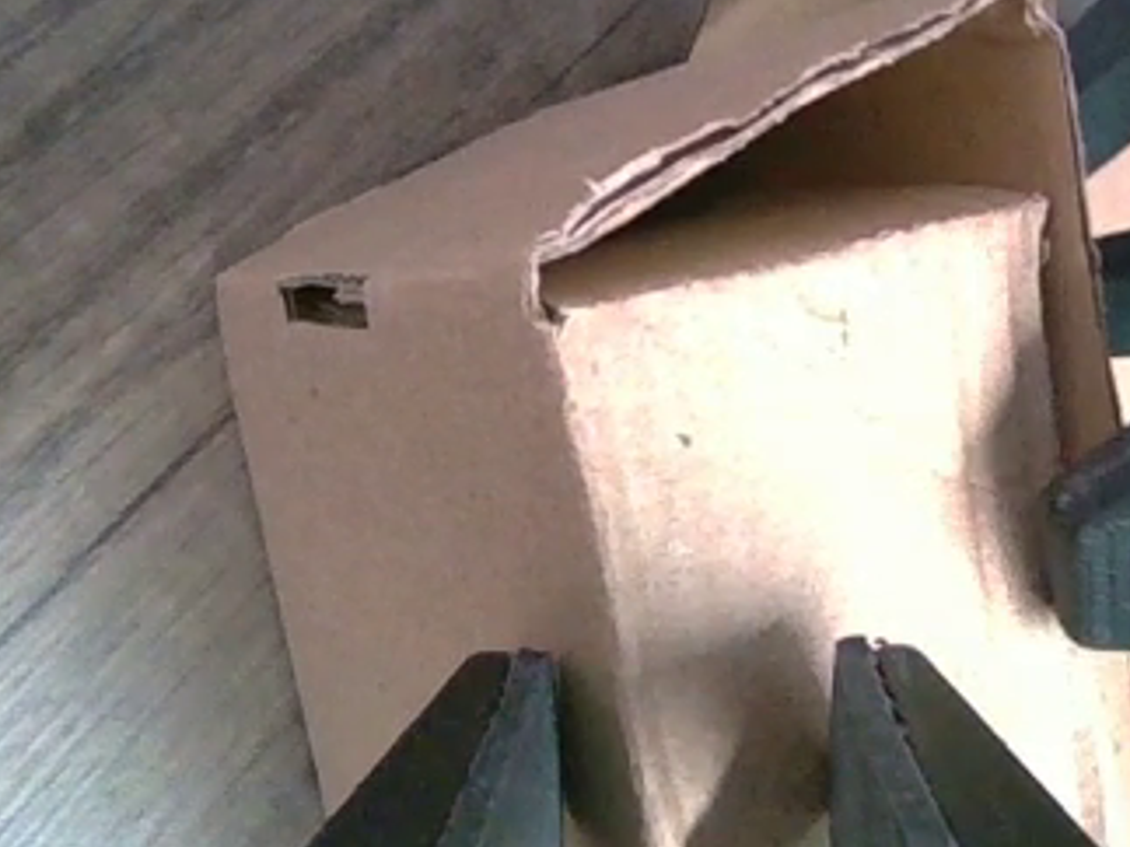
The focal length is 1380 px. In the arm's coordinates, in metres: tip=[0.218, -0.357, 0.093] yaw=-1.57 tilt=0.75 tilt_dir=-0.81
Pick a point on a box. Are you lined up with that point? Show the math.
Box: at (697, 376)
Going straight down, the gripper lands at: (694, 728)
Gap right in the picture ≈ -0.002 m
Gap up in the picture ≈ 0.024 m
Picture right, in the arm's axes = (cos(yaw), sin(yaw)) = (cos(-1.57), sin(-1.57)) = (0.001, -1.000)
Picture up, in the arm's axes = (-sin(yaw), cos(yaw)) = (1.000, 0.001)
Move = gap right · picture right + gap up · picture up = -0.002 · (0.001, -1.000) + 0.024 · (1.000, 0.001) = (0.024, 0.002) m
New position = tip + move = (0.218, -0.357) + (0.024, 0.002) = (0.242, -0.355) m
Length of the move = √(0.024² + 0.002²) = 0.024 m
Lined up (within 0.02 m)? 0.024 ≥ 0.02, so no
